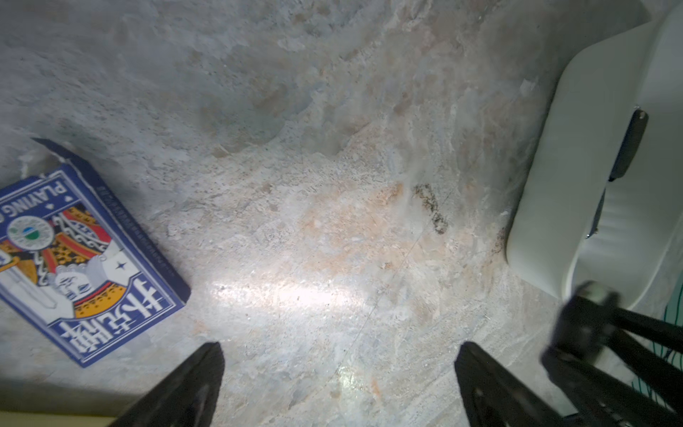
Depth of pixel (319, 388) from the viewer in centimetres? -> 21.3
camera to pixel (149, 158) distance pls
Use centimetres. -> 13.7
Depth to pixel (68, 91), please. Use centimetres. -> 12.0
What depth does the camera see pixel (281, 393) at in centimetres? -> 20.0
